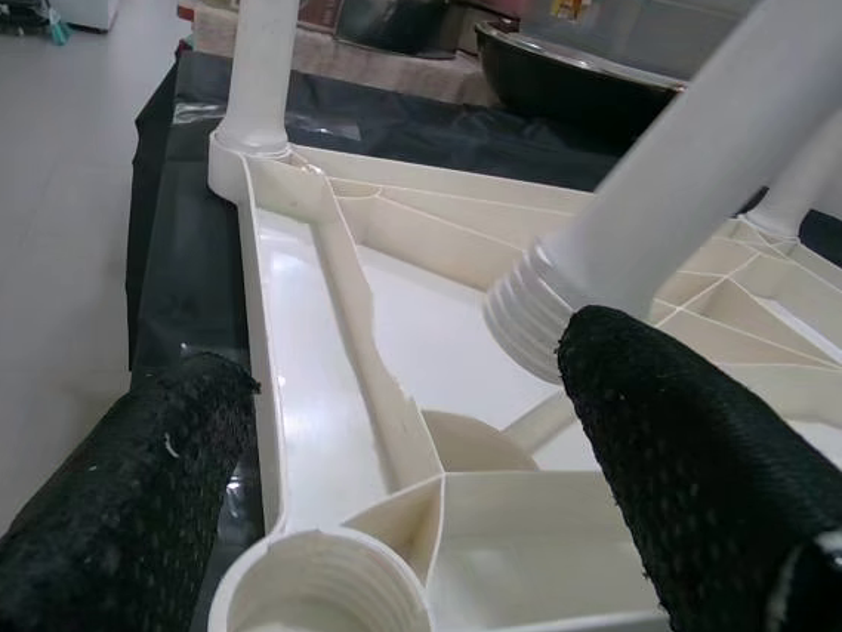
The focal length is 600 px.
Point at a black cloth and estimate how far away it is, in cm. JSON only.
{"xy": [728, 499], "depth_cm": 6.2}
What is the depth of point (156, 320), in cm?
29.9
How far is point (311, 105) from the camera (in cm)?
66.9
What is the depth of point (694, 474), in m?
0.07
